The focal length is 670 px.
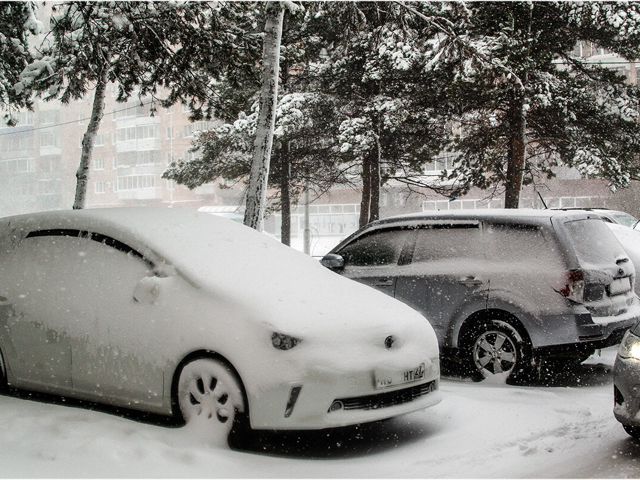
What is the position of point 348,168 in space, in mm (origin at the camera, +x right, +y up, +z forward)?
(1001, 2494, 23266)

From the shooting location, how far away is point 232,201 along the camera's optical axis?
54.2 m

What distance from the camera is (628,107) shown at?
68.1 feet

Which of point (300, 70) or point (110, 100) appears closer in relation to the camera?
point (300, 70)

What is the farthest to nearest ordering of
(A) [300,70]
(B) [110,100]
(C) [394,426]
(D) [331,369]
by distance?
(B) [110,100] > (A) [300,70] > (C) [394,426] > (D) [331,369]

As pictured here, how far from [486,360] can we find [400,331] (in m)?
2.19

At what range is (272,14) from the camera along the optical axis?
34.0 feet

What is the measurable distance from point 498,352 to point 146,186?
2068 inches

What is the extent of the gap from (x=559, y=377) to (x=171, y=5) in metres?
8.98

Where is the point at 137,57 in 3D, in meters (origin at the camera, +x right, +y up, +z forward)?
(-3.65, 3.64, 13.34)

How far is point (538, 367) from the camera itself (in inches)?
260

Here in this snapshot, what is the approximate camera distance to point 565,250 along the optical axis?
21.2 feet

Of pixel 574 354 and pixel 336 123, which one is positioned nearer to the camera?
pixel 574 354

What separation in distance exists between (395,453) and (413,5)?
51.7 feet

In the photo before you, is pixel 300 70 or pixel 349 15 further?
pixel 300 70

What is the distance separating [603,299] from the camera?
646 cm

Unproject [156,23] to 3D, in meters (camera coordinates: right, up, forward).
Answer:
(-2.97, 3.93, 12.12)

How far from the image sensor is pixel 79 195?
13.7m

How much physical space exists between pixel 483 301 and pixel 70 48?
8457 mm

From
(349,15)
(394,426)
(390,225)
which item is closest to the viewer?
(394,426)

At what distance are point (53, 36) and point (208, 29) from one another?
2.74 metres

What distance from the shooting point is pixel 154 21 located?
1205 cm

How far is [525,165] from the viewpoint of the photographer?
887 inches
